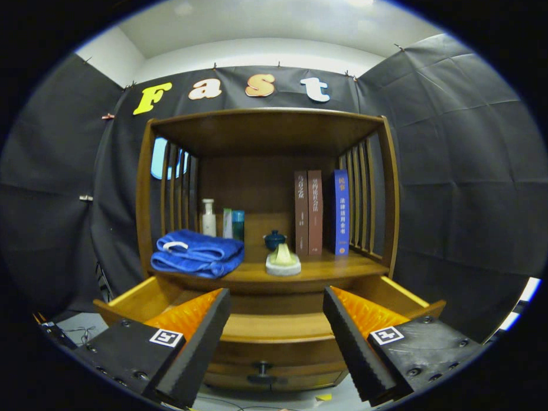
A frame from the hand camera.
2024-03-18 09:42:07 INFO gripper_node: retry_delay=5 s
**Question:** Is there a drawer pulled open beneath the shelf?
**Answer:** Yes, a drawer beneath the shelf is pulled open.

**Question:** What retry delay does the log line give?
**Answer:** The log line gives a retry delay of 5 s.

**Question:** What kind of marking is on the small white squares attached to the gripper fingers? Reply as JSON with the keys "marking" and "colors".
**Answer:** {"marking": "blocky printed symbol", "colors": ["black", "white"]}

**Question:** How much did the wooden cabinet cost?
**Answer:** The photo can't show what the cabinet cost, so I can't tell.

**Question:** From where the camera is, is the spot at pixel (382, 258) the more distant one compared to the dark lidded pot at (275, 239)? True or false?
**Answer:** false

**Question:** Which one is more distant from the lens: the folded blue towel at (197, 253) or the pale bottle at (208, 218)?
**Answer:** the pale bottle

